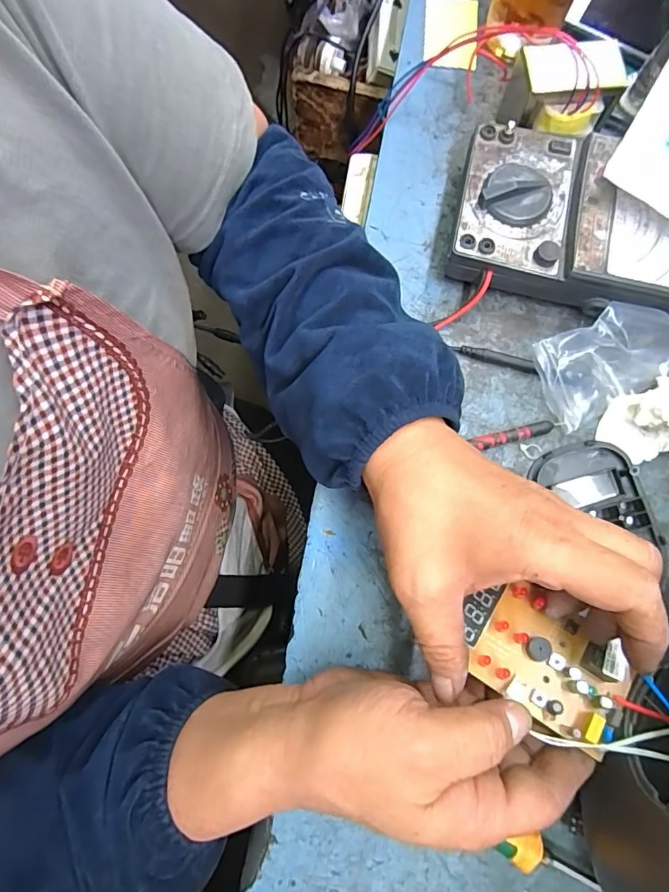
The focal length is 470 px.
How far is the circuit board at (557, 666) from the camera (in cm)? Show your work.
Opposite edges: (463, 612), (622, 709)
Physical size ≈ 9.9 cm
Size in pixels = sqrt((622 - 463)^2 + (709 - 612)^2) = 186 px
Depth = focal length * physical size / size in pixels = 470 * 9.9 / 186 = 25.0 cm
